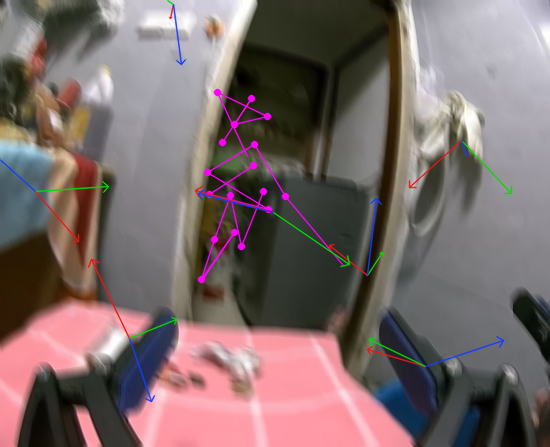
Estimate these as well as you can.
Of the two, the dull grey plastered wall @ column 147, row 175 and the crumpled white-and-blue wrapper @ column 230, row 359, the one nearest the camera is the crumpled white-and-blue wrapper.
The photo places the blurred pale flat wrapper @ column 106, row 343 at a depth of 19.6 centimetres.
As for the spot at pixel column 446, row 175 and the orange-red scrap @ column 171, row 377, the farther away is the spot at pixel column 446, row 175.
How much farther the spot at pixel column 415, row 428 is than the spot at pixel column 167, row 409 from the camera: 15.6 centimetres.
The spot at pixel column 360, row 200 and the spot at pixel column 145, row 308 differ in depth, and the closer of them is the spot at pixel column 145, row 308.
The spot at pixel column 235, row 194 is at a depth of 163.0 centimetres.
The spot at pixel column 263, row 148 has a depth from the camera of 194.6 centimetres.
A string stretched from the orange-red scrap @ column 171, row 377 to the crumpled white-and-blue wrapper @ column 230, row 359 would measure 8.2 centimetres.
